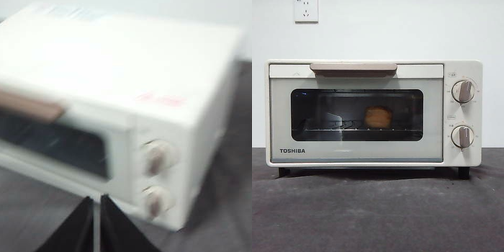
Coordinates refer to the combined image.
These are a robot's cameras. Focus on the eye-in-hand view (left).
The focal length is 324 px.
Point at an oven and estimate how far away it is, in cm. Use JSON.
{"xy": [96, 101], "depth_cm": 34.5}
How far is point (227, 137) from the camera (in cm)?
55.8
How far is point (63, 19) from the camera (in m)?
0.517
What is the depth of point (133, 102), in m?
0.333
